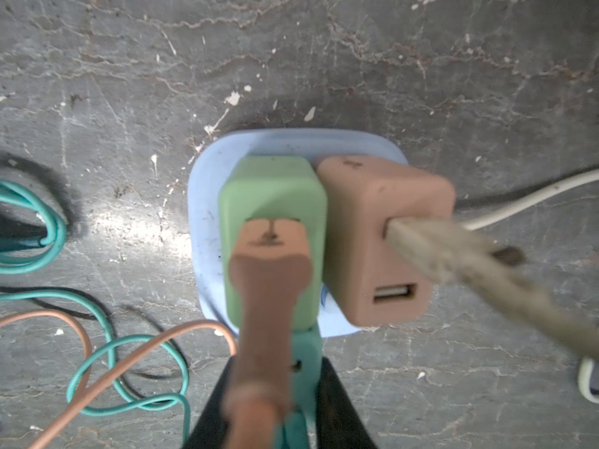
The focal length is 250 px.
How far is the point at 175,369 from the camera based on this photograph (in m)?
0.17

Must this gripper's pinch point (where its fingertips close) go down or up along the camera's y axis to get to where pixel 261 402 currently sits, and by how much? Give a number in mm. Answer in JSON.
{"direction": "up", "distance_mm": 23}

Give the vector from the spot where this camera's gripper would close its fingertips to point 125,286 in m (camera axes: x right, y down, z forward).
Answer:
(-0.096, -0.017, 0.045)

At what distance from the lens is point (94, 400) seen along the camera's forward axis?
16.7 cm

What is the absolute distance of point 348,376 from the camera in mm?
193

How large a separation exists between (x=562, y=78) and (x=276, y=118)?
0.14 meters

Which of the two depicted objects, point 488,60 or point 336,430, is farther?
point 488,60

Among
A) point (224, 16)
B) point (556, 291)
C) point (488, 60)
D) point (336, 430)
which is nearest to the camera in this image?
point (336, 430)

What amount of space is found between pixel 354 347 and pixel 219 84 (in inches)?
6.88

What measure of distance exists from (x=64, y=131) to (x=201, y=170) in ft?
0.24

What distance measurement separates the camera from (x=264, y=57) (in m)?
0.11

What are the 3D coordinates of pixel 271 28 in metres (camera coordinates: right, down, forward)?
(-0.013, -0.079, 0.108)

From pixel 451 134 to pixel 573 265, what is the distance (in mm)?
133

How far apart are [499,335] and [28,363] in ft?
1.07

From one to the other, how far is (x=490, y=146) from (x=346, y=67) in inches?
3.51

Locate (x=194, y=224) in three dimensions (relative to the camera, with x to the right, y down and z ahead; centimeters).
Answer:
(-4.5, 0.0, 10.4)

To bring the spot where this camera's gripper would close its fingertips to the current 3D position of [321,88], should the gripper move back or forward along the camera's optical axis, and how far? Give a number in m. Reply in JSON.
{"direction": "forward", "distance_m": 0.025}

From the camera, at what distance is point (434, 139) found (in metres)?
0.14

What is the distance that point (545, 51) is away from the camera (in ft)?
0.43

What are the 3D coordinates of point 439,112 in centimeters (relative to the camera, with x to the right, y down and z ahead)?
(7.0, -5.3, 13.2)

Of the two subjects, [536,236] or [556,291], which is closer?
[536,236]

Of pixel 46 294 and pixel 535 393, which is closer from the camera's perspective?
pixel 46 294

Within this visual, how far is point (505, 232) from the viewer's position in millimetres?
165

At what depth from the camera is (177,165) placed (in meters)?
0.12

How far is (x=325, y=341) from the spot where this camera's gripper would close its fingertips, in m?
0.09

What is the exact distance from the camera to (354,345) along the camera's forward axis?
182 mm

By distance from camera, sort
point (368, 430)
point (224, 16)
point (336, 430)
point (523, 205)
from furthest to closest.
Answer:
point (368, 430), point (523, 205), point (224, 16), point (336, 430)
